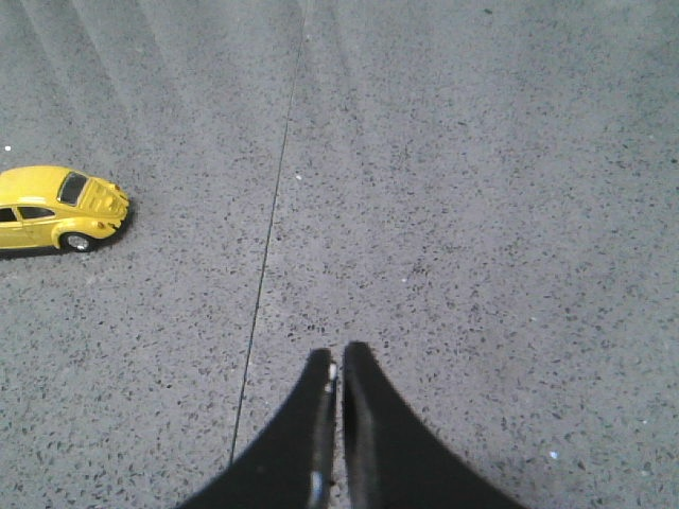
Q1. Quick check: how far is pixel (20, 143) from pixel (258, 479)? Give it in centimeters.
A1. 42.6 cm.

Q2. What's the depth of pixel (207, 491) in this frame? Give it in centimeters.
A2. 6.5 cm.

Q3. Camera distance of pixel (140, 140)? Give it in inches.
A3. 15.4 in.

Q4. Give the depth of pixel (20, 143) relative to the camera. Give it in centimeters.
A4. 40.7 cm.

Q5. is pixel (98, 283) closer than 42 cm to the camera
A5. Yes.

